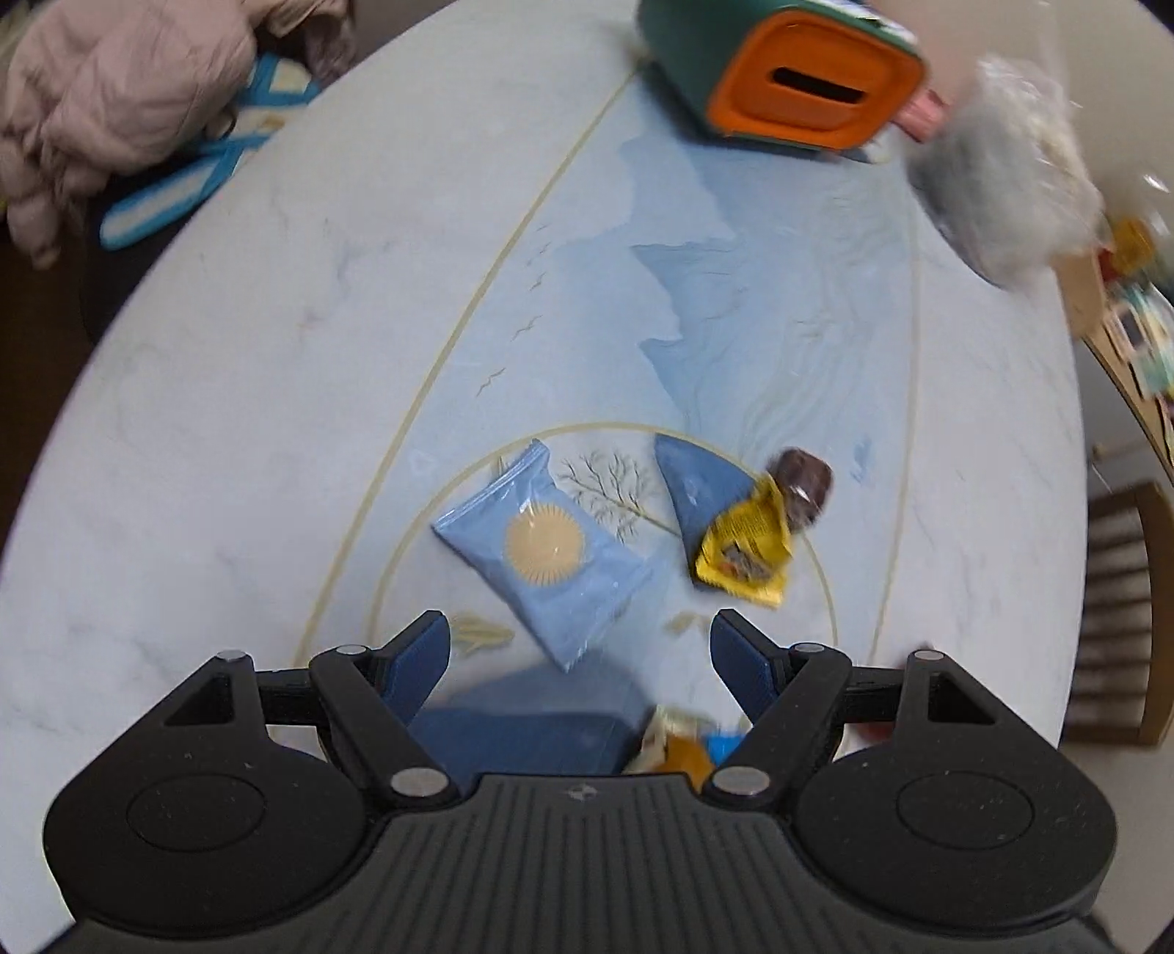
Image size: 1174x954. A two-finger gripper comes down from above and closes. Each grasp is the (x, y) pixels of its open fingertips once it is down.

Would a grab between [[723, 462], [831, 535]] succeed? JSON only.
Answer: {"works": true}

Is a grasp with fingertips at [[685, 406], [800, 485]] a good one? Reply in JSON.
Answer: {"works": false, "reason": "finger_hits_object"}

